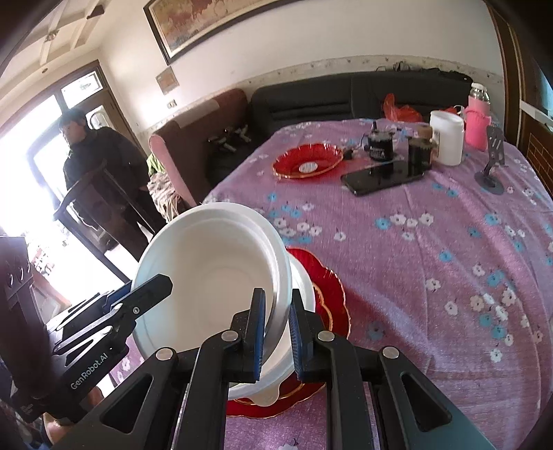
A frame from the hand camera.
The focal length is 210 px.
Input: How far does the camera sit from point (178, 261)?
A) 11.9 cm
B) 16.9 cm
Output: B
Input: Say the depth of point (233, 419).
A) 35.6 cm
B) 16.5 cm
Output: B
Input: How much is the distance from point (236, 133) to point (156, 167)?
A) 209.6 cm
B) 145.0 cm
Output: B
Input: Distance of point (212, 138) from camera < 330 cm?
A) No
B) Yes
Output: B
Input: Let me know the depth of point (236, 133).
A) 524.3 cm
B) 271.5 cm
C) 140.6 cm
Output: C
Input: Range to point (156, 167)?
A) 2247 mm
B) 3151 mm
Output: A
